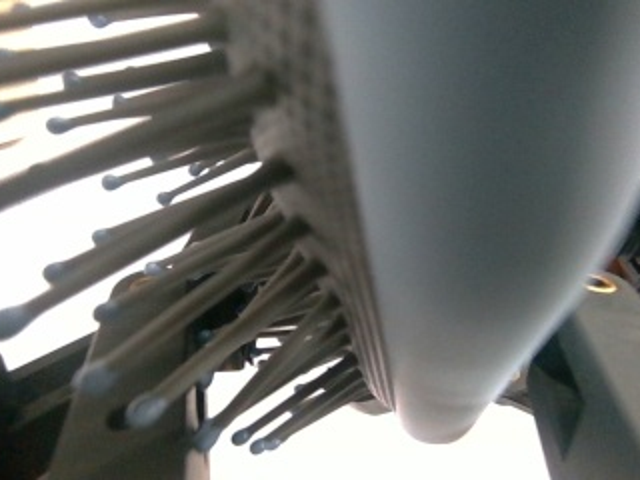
[INFO] point (3, 161) observed depth: 22 cm
[INFO] point (147, 345) depth: 7 cm
[INFO] point (95, 217) to point (435, 419) depth separation: 13 cm
